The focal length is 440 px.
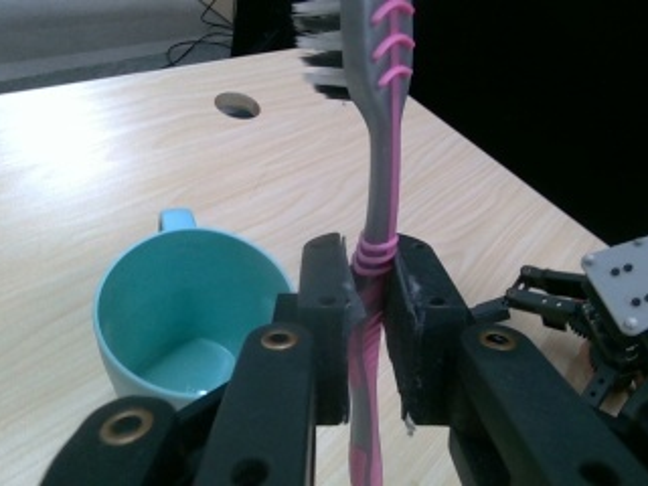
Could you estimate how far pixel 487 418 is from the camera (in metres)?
0.063

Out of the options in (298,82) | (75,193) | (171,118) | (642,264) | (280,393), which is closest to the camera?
(280,393)

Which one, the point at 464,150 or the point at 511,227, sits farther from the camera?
the point at 464,150

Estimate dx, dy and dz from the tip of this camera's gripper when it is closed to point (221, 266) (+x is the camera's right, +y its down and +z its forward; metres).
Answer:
(-0.064, 0.005, 0.120)

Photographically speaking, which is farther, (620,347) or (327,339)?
(620,347)

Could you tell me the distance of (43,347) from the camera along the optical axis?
255mm

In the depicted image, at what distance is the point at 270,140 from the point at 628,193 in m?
0.525

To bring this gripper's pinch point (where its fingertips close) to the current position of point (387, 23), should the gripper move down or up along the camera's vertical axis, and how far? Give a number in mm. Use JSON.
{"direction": "up", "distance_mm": 46}

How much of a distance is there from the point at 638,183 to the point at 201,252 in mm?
644

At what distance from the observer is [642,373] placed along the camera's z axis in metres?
0.284

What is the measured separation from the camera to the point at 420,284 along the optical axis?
85mm

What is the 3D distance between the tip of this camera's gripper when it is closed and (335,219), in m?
0.289

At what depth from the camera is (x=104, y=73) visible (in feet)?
5.002

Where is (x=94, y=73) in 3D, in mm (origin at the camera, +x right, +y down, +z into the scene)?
(-796, -585, 1509)

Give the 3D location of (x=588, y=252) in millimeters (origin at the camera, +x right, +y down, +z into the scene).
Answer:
(297, 10, 492)

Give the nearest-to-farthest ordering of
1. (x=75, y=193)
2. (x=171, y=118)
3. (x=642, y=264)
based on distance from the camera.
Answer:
(x=642, y=264) < (x=75, y=193) < (x=171, y=118)

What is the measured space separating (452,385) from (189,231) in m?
0.166

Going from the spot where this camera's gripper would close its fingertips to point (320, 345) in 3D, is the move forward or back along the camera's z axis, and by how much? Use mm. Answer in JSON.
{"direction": "back", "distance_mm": 35}

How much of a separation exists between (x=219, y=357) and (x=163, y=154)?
204mm

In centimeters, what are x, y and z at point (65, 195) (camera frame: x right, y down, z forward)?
(-19.6, -3.6, 33.0)

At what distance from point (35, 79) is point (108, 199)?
1.396m

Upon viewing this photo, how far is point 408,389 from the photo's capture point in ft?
0.271

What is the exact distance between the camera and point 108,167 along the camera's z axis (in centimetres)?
36.1

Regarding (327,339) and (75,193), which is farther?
(75,193)

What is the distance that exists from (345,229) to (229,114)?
0.594ft

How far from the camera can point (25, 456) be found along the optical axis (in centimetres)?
21.9

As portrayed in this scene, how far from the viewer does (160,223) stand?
8.99 inches
